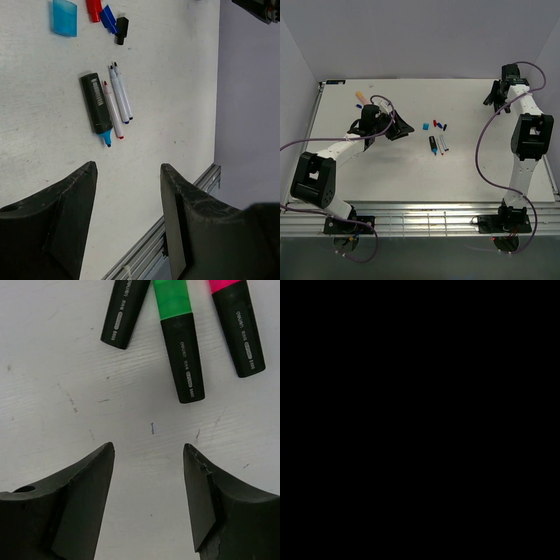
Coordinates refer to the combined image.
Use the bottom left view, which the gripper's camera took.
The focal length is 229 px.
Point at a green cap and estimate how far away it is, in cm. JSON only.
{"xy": [172, 297], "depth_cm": 17.8}
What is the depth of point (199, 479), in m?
0.097
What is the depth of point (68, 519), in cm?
7.6
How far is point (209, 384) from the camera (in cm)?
21.4
